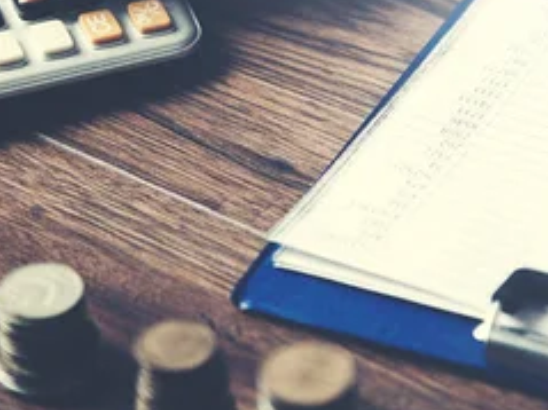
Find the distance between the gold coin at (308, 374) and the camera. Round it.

Approximately 48 cm.

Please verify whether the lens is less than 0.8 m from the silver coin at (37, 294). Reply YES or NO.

YES.

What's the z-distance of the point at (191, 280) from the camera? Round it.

Approximately 56 cm.

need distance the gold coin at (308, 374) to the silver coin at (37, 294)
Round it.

Approximately 8 cm.

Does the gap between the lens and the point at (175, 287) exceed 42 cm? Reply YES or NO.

YES.

